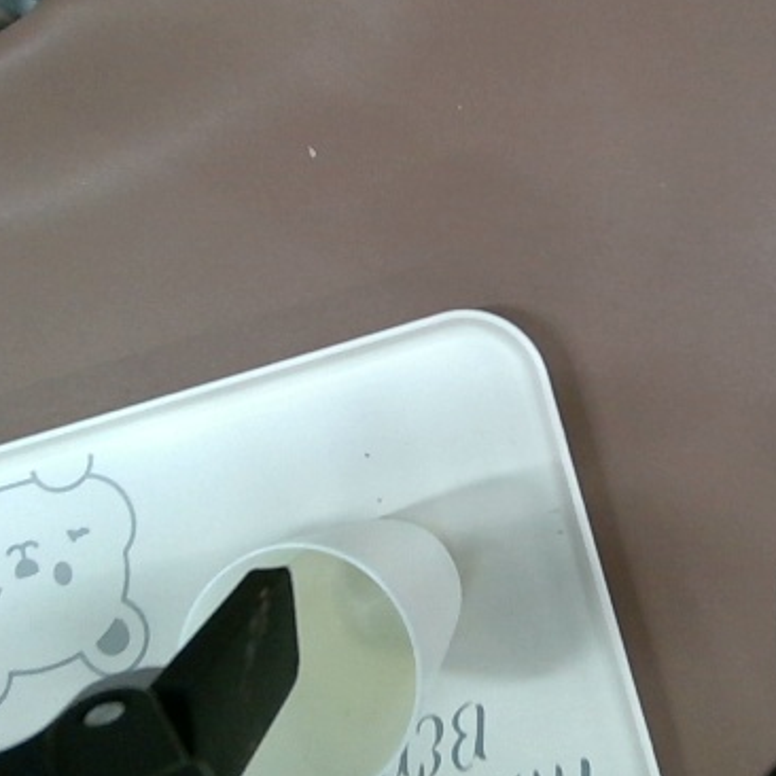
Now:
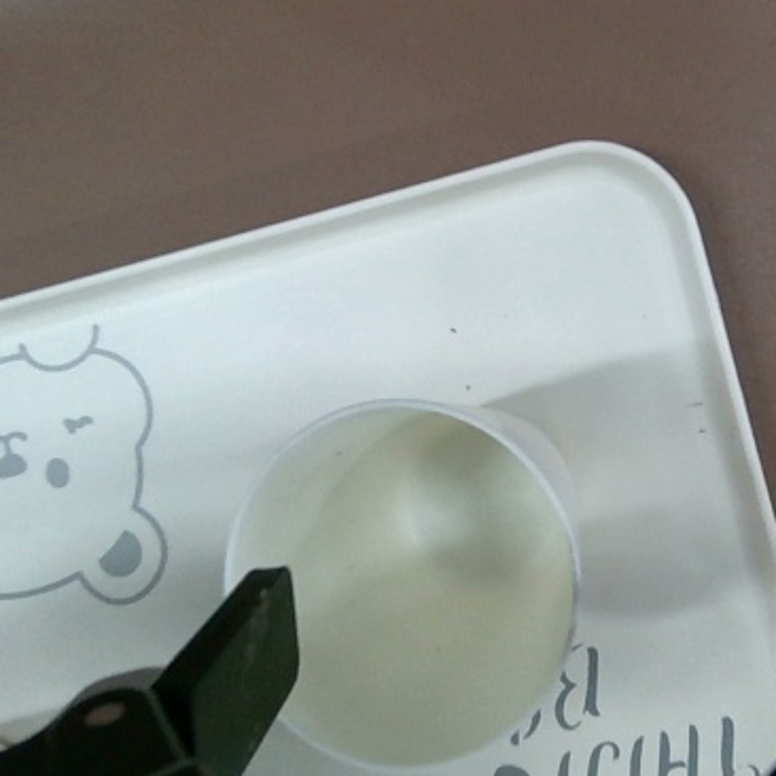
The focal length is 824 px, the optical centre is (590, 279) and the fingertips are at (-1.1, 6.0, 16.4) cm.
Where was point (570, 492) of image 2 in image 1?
[453, 585]
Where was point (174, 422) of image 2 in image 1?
[153, 531]
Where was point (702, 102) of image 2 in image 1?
[556, 272]
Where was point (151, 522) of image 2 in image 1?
[136, 611]
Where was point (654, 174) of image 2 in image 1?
[514, 336]
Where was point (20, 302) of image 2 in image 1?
[31, 439]
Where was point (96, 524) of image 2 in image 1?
[94, 613]
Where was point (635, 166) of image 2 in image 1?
[500, 329]
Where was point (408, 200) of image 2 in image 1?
[325, 357]
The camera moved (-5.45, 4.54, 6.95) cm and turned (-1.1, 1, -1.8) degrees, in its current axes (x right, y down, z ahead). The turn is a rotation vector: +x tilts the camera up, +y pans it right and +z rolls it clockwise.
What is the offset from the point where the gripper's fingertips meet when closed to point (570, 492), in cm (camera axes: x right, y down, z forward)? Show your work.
Same point in image 1: (453, 585)
Lens distortion: small
Without the rotation = (453, 585) rotated by (1.1, -1, 1.8) degrees = (430, 563)
Parallax in x = 430 - 570 = -140 px
Pixels from centre = 430 - 590 = -160 px
Depth = (focal length * move right - pixels from centre * move ahead) / parallax = (824 * (-5.45) - (-160) * 6.95) / (-140) = (-4490.8 - (-1112)) / (-140) = -3378.8 / (-140) = 24.1 cm
Right of the camera = (x - centre x) * depth / focal length = (570 - 590) * 24.1 / 824 = -0.6 cm
Down from the camera = (y - centre y) * depth / focal length = (492 - 279) * 24.1 / 824 = 6.2 cm
From the fingertips = (right, down, depth) - fingertips = (-0.6, 6.2, 24.1) - (-1.1, 6.0, 16.4) = (0.5, 0.2, 7.7) cm
Would the fingertips close on that exact spot? no
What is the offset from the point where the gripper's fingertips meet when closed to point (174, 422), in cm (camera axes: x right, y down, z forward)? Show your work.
Same point in image 1: (153, 531)
Lens distortion: small
Without the rotation = (153, 531) rotated by (1.1, -1, 1.8) degrees = (129, 502)
Parallax in y = 502 - 422 = 80 px
Pixels from centre = 502 - 279 = 223 px
Depth = (focal length * move down - pixels from centre * move ahead) / parallax = (824 * 4.54 - 223 * 6.95) / 80 = (3740.96 - 1549.85) / 80 = 2191.11 / 80 = 27.4 cm
Right of the camera ~ -14.0 cm
Down from the camera ~ 4.8 cm
From the fingertips = (right, down, depth) - fingertips = (-14.0, 4.8, 27.4) - (-1.1, 6.0, 16.4) = (-12.9, -1.2, 11.0) cm
Would the fingertips close on that exact spot? no
